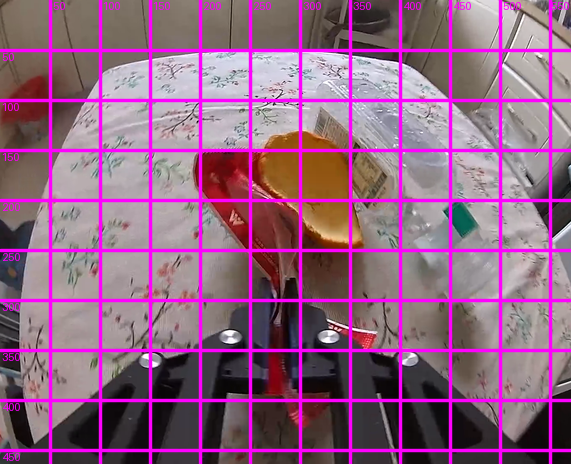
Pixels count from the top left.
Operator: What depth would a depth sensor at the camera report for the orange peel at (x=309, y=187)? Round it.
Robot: ~14 cm
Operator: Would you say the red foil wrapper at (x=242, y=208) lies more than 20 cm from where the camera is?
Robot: no
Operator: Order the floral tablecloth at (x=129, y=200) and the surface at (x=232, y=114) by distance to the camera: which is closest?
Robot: the floral tablecloth at (x=129, y=200)
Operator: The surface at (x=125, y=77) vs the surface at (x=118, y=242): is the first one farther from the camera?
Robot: yes
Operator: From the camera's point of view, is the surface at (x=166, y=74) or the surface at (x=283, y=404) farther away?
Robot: the surface at (x=166, y=74)
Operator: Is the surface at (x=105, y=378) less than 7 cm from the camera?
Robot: no
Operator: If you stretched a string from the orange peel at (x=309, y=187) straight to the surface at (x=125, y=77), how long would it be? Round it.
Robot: ~27 cm
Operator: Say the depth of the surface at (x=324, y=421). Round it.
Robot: ~10 cm
